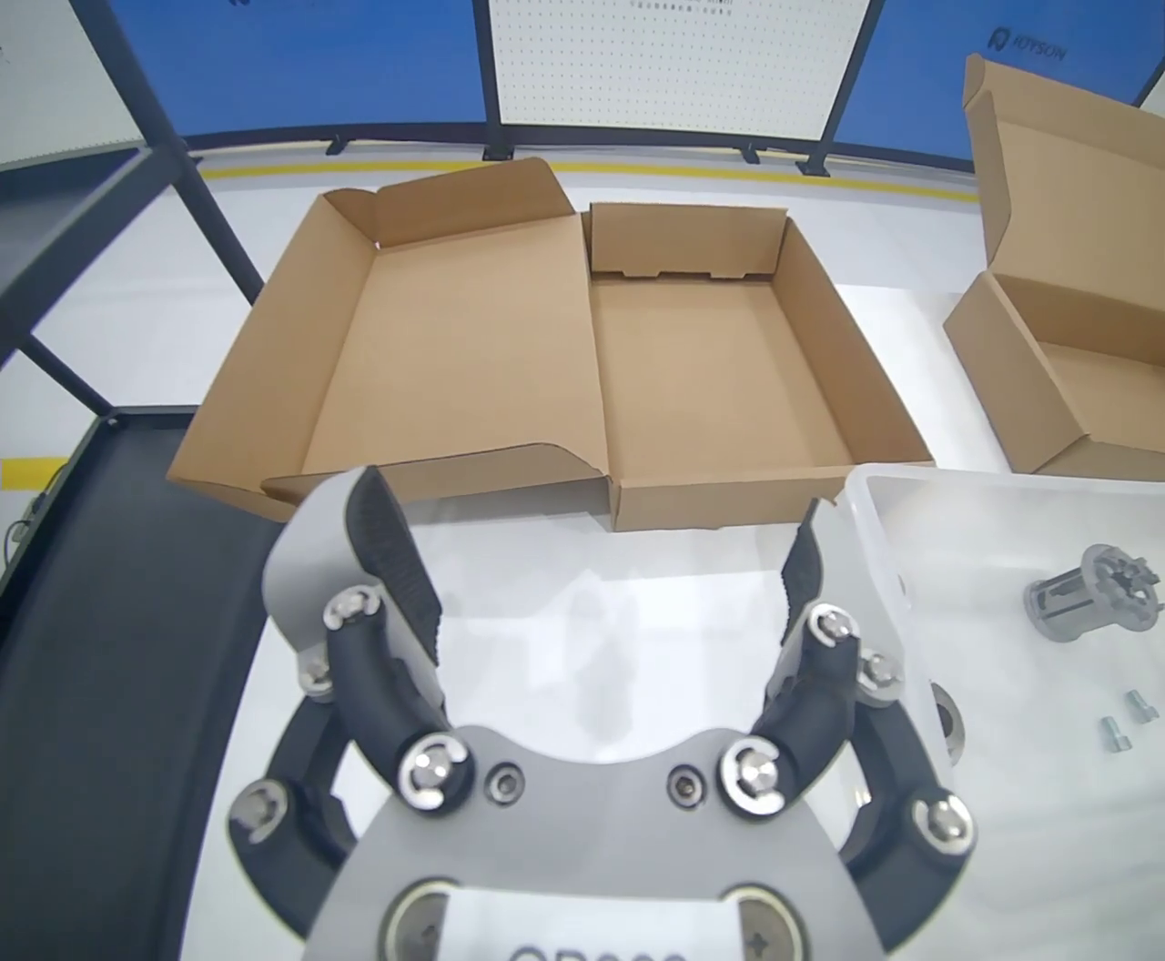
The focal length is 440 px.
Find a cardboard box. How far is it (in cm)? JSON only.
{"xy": [430, 328], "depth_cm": 35.3}
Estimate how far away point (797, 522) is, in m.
0.32
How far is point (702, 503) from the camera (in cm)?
28.0
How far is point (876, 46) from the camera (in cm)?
124.3
